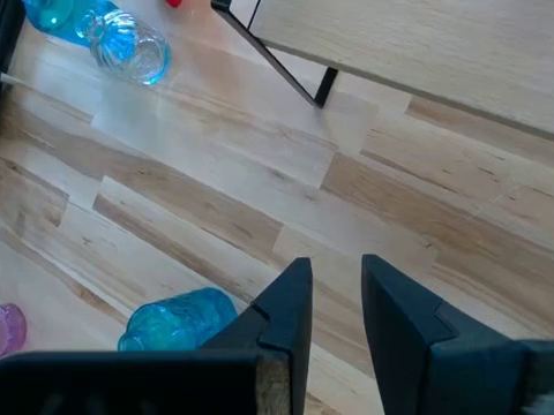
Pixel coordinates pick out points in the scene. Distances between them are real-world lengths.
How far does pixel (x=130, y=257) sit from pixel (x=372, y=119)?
11.9 inches

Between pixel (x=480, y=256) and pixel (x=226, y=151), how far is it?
10.1 inches

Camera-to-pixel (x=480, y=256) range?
11.5 inches

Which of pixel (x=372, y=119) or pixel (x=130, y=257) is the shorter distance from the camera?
pixel (x=372, y=119)

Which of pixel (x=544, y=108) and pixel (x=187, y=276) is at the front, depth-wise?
pixel (x=544, y=108)

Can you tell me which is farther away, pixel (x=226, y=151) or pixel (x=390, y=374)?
pixel (x=226, y=151)

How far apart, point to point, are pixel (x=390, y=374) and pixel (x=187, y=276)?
13.6 inches

